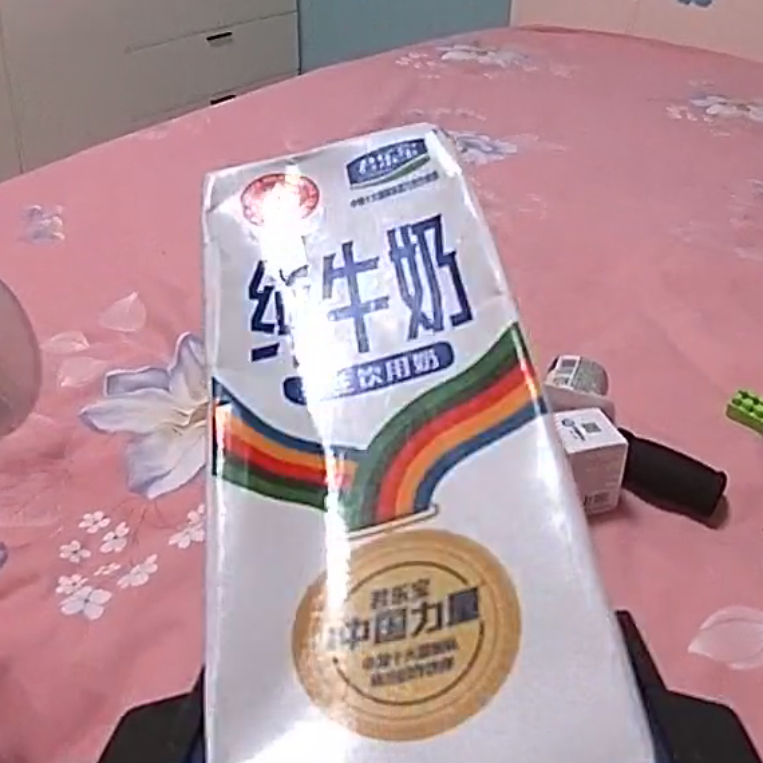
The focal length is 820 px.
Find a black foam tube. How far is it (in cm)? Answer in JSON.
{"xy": [661, 474], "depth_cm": 52.7}
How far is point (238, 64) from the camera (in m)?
2.491
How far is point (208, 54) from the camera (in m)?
2.360
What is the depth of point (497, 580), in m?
0.093
